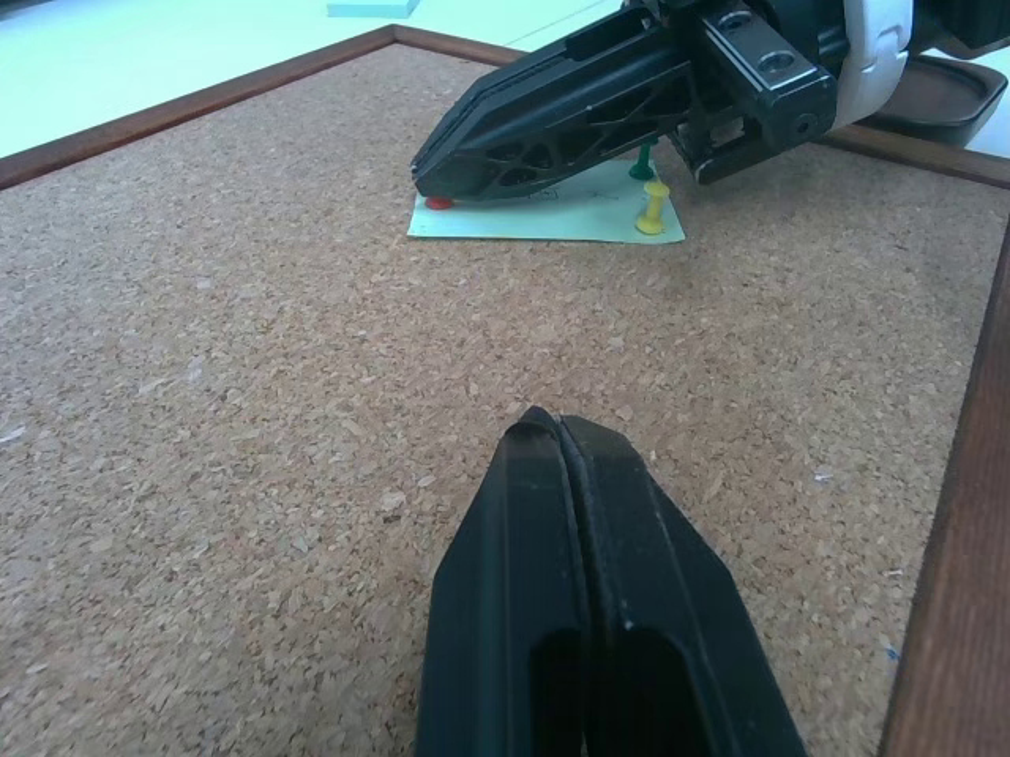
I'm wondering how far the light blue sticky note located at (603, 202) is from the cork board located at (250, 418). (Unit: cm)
11.6

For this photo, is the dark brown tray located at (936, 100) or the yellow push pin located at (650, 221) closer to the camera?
yellow push pin

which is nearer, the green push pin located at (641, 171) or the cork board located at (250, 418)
cork board

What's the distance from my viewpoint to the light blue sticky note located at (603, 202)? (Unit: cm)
18.2

